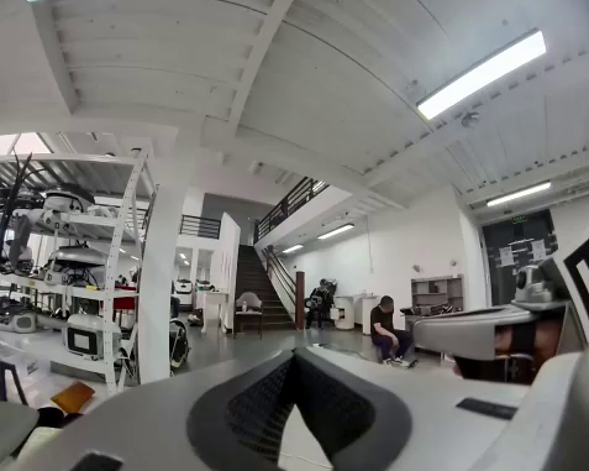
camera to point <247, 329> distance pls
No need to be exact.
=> It's 3.1 m away.
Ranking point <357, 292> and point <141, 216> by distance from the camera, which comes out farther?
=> Point <141, 216> is deeper.
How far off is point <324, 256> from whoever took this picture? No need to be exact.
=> 5.1 m, roughly.
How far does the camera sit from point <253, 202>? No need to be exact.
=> Approximately 7.4 m.
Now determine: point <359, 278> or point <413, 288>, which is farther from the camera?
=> Farther: point <359, 278>
